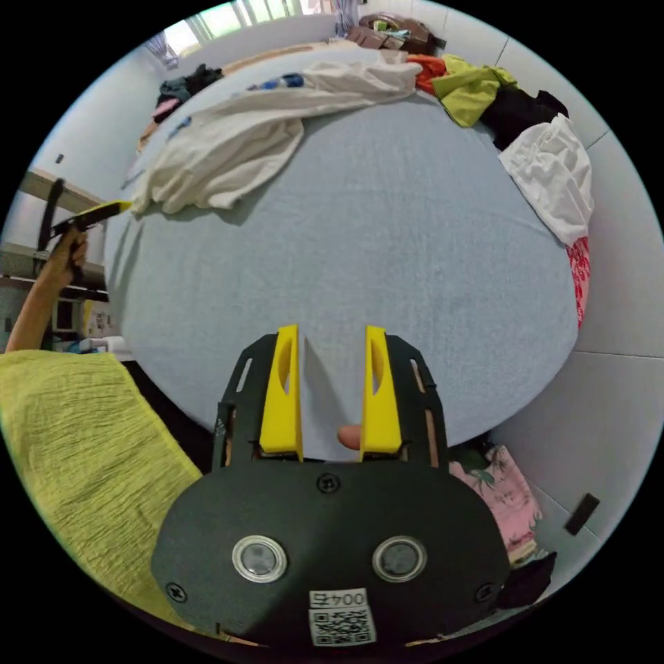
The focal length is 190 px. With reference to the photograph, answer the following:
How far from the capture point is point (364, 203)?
0.302 meters

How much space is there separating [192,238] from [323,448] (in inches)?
20.03

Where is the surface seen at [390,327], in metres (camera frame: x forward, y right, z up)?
(0.303, 0.093, 0.018)

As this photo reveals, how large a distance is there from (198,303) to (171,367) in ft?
0.537

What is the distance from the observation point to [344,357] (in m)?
0.310

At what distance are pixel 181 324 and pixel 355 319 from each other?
0.353m

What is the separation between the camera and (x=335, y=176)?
0.303 m

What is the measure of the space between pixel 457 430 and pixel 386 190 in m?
0.479

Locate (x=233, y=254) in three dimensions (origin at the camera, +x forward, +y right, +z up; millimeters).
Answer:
(318, -188, 159)

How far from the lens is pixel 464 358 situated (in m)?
0.297

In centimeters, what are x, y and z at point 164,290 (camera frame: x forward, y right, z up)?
(32.9, -38.0, 10.8)

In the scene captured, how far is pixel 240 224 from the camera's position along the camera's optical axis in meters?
0.316

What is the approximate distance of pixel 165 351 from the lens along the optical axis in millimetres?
336

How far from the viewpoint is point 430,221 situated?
0.297 meters

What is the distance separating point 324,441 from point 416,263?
35.2 cm

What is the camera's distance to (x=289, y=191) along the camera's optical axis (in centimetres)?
30.9

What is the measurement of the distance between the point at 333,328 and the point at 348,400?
122 mm

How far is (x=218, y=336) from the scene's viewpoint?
1.061ft
